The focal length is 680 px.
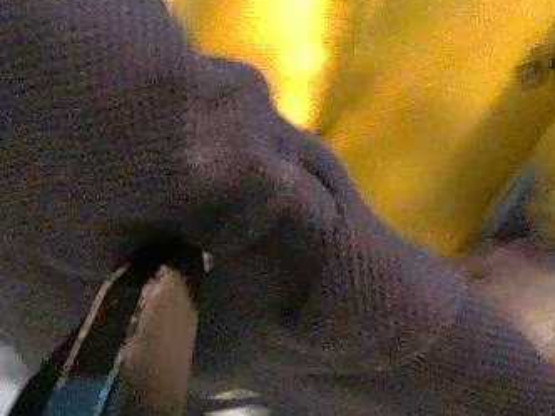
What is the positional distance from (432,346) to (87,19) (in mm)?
74

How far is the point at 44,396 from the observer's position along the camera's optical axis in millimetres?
77

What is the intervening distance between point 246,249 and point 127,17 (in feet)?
0.12

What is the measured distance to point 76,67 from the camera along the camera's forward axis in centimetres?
8.4

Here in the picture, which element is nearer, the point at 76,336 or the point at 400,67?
the point at 76,336

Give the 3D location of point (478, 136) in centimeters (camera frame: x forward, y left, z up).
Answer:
(22.9, -7.0, 2.5)

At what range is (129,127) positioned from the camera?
8.6 cm

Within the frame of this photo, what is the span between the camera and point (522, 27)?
196mm

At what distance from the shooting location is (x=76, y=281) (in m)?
0.11

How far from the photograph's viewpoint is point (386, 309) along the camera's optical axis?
0.11 metres

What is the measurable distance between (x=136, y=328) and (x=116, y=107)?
0.03 metres

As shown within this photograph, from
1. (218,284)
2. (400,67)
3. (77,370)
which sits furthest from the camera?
(400,67)

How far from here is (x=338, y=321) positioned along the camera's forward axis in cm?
10.9

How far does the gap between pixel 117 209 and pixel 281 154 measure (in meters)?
0.02

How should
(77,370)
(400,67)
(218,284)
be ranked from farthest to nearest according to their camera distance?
(400,67) → (218,284) → (77,370)

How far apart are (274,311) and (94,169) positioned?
39 millimetres

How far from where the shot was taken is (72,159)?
0.09m

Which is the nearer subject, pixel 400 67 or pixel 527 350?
pixel 527 350

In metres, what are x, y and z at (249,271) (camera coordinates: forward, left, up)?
(0.106, 0.004, -0.010)

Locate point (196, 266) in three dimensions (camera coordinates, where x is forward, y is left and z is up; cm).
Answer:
(10.1, 1.1, -0.8)

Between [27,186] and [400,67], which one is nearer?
[27,186]

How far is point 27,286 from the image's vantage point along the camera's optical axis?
0.358 feet
